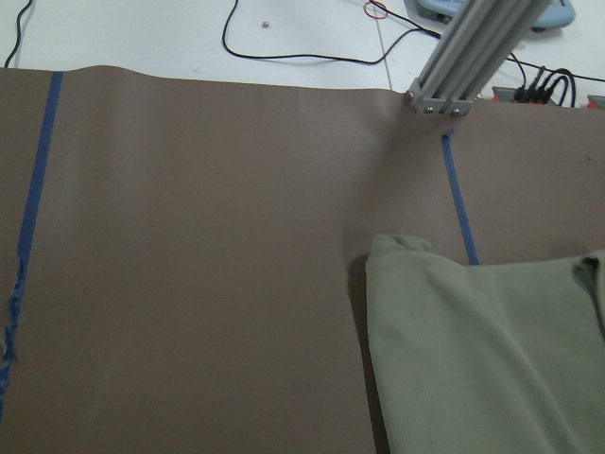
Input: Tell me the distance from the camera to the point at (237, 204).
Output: ~40.6cm
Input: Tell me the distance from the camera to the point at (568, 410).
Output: ~37.8cm
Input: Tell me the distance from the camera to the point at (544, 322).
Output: ~41.1cm
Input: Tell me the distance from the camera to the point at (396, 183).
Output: ~45.0cm
